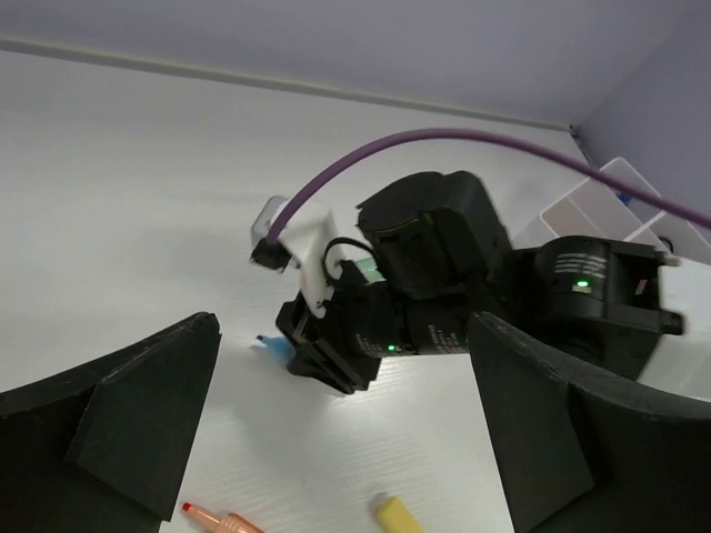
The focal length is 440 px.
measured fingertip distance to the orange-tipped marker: 26.6 centimeters
